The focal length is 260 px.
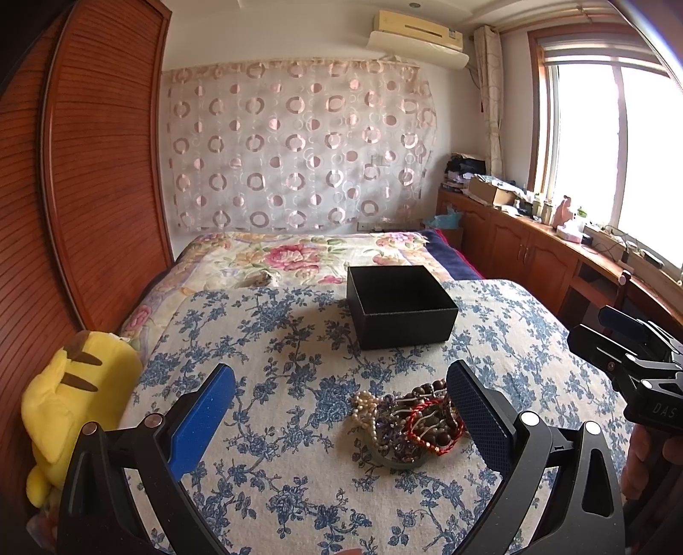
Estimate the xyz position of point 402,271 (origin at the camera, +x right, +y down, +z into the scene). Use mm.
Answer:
(98, -31, 412)

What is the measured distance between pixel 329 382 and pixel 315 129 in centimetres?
203.1

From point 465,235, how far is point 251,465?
2.088 meters

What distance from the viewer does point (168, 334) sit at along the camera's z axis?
326mm

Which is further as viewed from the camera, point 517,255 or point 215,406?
point 517,255

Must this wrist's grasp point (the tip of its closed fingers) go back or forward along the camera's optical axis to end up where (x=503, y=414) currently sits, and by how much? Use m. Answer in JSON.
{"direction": "back", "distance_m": 0.065}

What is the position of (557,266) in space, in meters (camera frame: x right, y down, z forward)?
(1.168, -0.130, 1.059)

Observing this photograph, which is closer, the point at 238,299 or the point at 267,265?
the point at 238,299

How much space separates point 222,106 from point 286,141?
0.629 meters

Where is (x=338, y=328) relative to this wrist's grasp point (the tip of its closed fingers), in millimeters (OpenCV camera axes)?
(-3, 18, 233)

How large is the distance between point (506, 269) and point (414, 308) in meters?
1.463

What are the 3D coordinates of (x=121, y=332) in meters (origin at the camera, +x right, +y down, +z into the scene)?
(-0.723, 0.137, 0.631)

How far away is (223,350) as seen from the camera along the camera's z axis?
1.029 ft

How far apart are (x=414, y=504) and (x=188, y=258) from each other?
1.302m

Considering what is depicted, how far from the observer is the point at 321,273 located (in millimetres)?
1115

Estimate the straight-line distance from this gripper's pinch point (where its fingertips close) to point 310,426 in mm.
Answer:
144

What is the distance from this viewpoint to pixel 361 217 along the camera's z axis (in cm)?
221.2

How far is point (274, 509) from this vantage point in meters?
0.153

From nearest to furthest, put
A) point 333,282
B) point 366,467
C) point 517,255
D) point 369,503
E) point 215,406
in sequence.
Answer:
point 215,406 < point 369,503 < point 366,467 < point 333,282 < point 517,255

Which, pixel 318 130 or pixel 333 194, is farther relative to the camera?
pixel 333 194

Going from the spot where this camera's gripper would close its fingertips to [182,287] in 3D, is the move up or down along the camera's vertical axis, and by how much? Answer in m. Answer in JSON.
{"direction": "up", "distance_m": 0.046}

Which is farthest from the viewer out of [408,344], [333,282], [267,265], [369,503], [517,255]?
[517,255]

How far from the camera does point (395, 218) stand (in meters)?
2.234

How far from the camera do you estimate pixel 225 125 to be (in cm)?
161.3

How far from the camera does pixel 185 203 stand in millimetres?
1851

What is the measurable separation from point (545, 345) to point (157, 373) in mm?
567

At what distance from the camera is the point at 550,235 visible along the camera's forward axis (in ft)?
3.622
